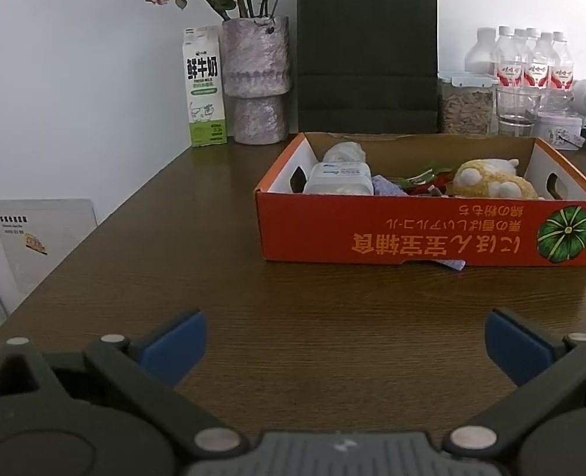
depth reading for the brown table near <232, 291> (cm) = 39.2
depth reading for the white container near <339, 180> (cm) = 41.2
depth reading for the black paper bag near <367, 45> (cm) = 71.7
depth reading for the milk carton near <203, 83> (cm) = 80.4
